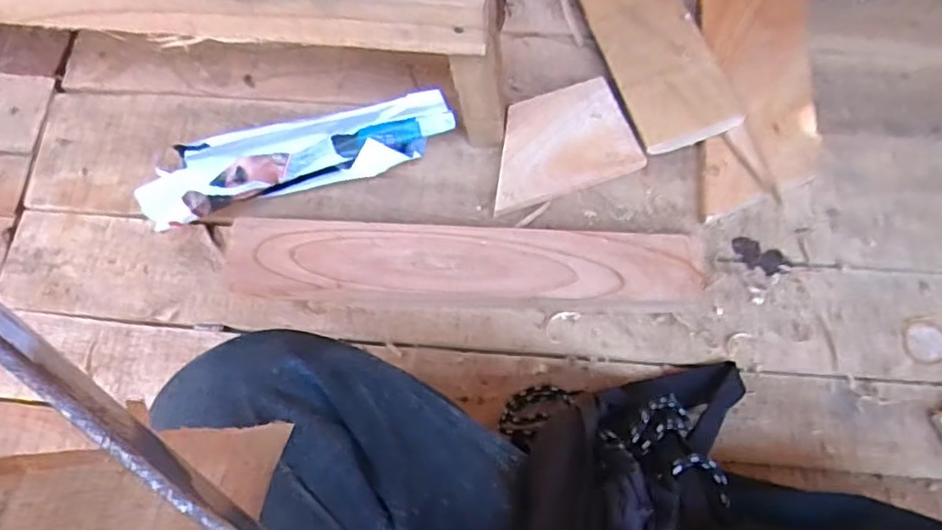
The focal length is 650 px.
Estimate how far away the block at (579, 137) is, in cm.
57.4
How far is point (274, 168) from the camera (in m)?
0.530
